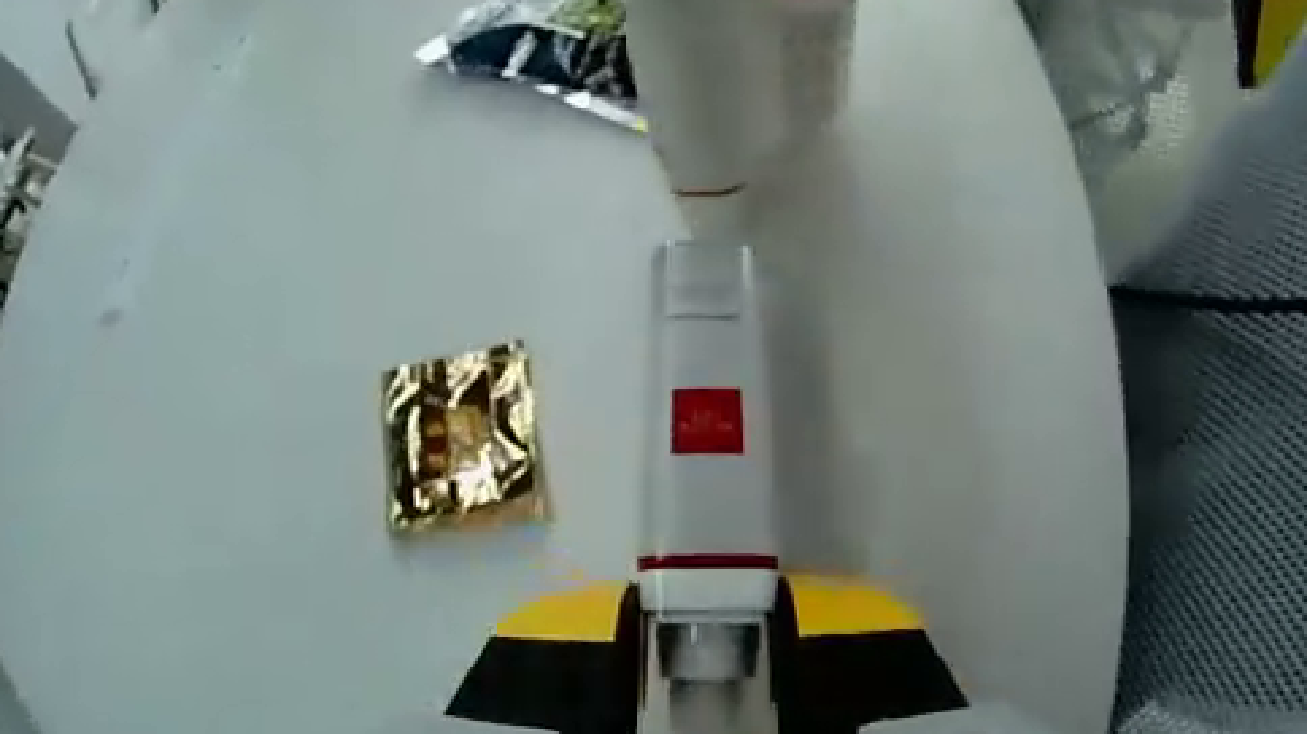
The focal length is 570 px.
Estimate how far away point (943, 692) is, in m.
0.063
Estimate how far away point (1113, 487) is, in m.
0.149
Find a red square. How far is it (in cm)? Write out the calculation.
Pixel: (708, 414)
Edge pixels: (673, 422), (741, 422)
Span in pixels = 741 - 673 = 68 px
True span ≈ 1.4 cm
Depth = focal length · true span / span in pixels = 570 · 1.4 / 68 = 11.7 cm
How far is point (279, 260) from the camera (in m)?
0.233
